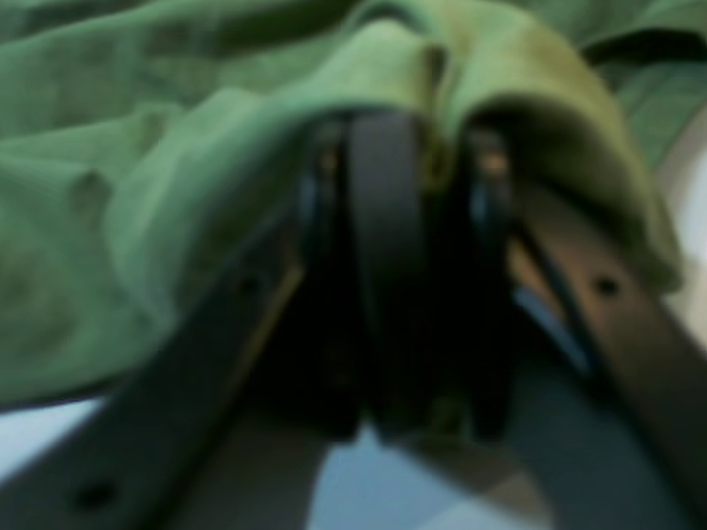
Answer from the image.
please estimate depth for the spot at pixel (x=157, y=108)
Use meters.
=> That's 0.278 meters.
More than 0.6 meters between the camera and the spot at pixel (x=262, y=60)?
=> No.
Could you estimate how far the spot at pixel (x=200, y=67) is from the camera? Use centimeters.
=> Looks like 28.0 centimeters.
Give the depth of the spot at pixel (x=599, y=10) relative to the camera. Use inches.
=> 11.1 inches, roughly.
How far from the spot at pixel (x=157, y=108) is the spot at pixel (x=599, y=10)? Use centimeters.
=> That's roughly 16.5 centimeters.
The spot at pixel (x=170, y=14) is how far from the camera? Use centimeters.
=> About 27.6 centimeters from the camera.
